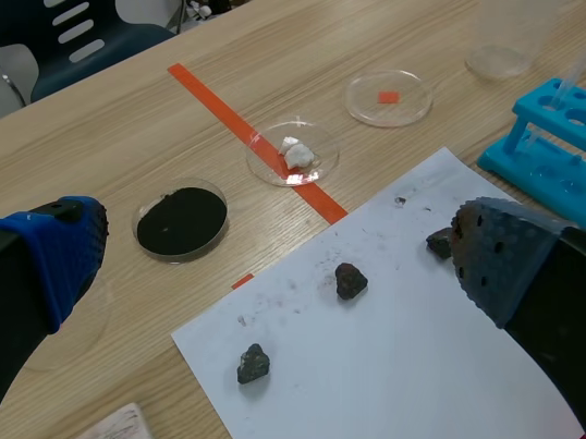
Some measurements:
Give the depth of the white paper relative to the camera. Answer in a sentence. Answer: It's roughly 28.8 centimetres from the lens.
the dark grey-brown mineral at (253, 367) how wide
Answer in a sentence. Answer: I'd put it at 2.1 centimetres.
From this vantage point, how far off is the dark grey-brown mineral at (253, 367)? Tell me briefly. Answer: Roughly 29.0 centimetres from the viewpoint.
